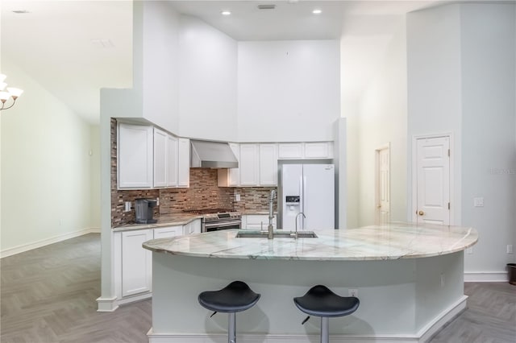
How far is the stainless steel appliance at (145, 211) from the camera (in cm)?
375.8
